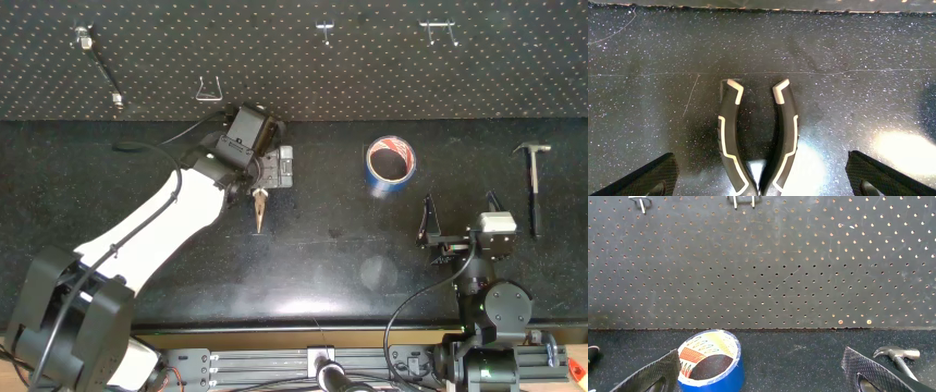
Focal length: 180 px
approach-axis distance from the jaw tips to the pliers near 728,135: 22 mm.
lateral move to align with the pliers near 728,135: Left: 21 mm.
